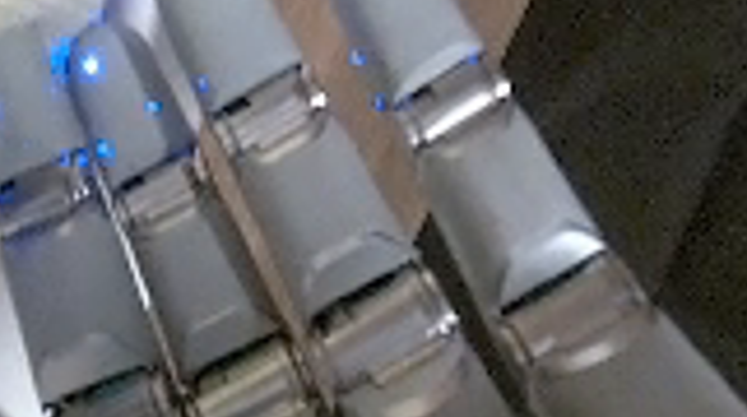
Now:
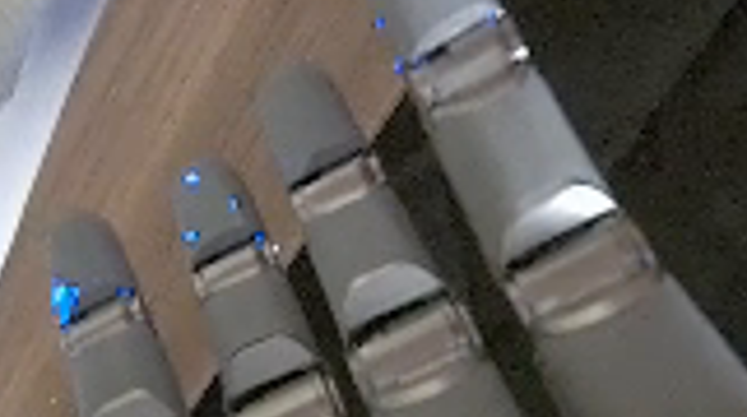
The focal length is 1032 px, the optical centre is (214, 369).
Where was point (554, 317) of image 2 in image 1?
on the gripper
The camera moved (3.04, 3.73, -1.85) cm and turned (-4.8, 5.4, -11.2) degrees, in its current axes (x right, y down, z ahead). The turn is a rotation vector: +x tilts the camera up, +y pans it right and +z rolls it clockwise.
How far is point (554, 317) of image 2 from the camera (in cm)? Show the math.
In image 1: it moves with the camera, so can't triangulate
Depth by eye ≈ 10.3 cm
